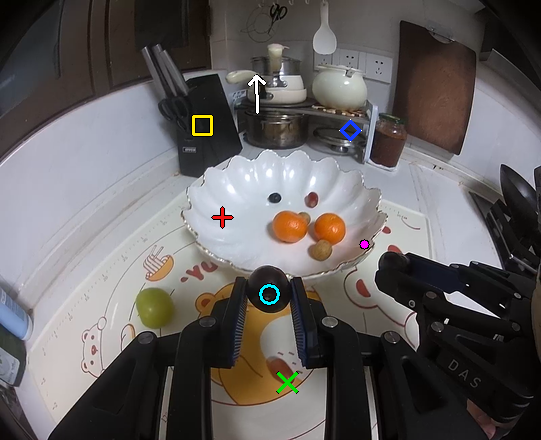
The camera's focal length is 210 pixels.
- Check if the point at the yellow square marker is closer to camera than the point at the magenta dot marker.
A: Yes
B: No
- B
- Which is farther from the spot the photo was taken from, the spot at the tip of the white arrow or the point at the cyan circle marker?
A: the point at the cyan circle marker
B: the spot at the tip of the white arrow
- B
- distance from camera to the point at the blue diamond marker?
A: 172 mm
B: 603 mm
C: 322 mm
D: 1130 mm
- B
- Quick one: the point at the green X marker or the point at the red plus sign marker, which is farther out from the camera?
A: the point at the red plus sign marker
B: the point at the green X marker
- A
